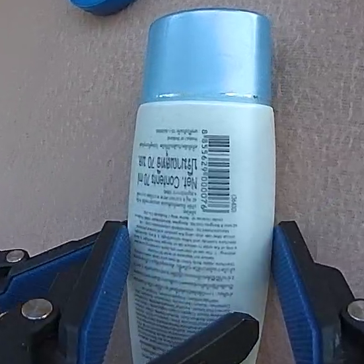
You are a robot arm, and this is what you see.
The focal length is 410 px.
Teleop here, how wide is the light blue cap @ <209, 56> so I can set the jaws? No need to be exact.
Something like 0.04 m.

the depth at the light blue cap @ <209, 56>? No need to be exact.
Approximately 0.12 m.

